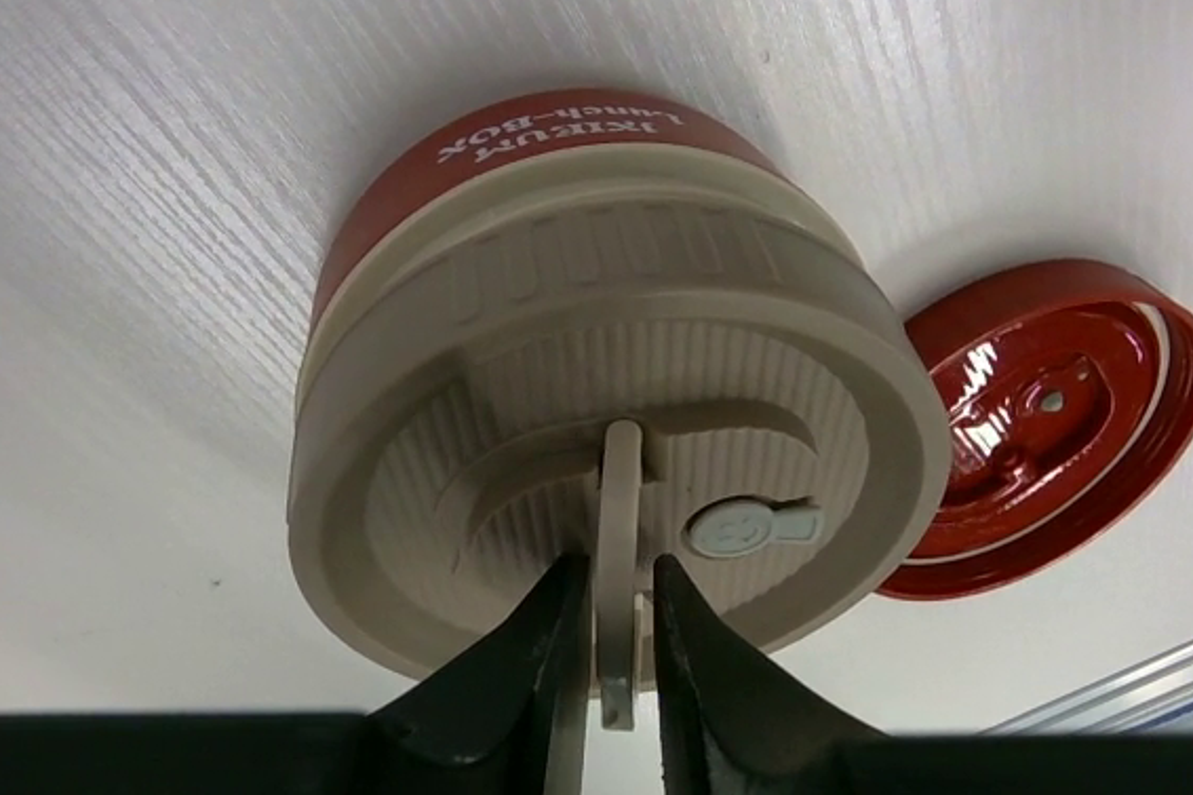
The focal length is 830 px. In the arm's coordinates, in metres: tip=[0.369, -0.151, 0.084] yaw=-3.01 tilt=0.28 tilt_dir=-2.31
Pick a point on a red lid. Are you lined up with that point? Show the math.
Red lid: pixel (1071, 376)
Spot straight below the gripper: (558, 372)
Error right in the picture ≈ 0.147 m
Error up in the picture ≈ -0.023 m
Picture right, in the arm's axes = (cos(yaw), sin(yaw)) = (cos(-3.01), sin(-3.01)) = (-0.991, -0.131)
Picture up, in the arm's axes = (-sin(yaw), cos(yaw)) = (0.131, -0.991)
Move = error right · picture right + error up · picture up = 0.147 · (-0.991, -0.131) + (-0.023) · (0.131, -0.991) = (-0.149, 0.004) m
Goal = tip + move = (0.369, -0.151) + (-0.149, 0.004) = (0.220, -0.147) m
Length of the move = √((-0.149)² + 0.004²) = 0.149 m
Lined up (within 0.02 m)? 0.149 ≥ 0.02, so no
